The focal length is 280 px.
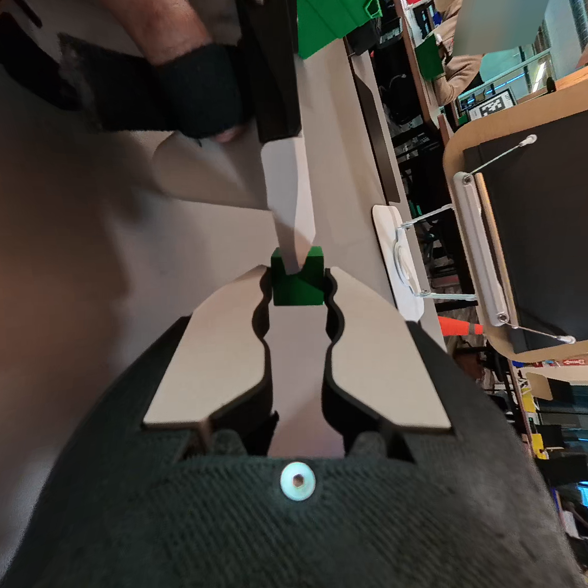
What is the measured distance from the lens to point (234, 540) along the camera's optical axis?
0.148 ft

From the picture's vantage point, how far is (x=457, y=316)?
16.032 feet

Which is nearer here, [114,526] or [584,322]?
[114,526]

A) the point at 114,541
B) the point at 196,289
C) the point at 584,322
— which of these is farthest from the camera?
the point at 584,322

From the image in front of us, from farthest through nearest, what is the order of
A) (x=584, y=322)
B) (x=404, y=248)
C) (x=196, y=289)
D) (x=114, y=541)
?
1. (x=404, y=248)
2. (x=584, y=322)
3. (x=196, y=289)
4. (x=114, y=541)

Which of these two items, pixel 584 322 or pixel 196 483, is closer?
pixel 196 483

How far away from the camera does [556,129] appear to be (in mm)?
346

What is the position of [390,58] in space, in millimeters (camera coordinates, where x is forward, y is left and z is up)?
(1549, -547, 1338)

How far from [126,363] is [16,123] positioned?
11.9 cm

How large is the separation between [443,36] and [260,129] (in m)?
2.446

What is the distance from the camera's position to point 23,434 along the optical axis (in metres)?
0.113

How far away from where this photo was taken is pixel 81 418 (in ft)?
0.419

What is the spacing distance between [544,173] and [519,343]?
0.738ft

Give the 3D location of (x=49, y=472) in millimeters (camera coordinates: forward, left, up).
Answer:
(117, 97, -70)

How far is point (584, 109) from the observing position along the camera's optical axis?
1.112 ft

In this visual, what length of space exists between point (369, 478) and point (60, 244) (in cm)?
15.5

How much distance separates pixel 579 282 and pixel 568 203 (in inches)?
4.03

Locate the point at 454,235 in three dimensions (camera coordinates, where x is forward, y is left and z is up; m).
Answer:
(1.756, -1.019, 0.378)

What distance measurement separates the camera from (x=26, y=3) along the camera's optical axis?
0.321ft

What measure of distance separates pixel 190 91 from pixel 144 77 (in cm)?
1.7

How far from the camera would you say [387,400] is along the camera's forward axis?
7.0 cm

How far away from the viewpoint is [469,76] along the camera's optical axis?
189.3 cm

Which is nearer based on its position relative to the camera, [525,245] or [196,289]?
[196,289]
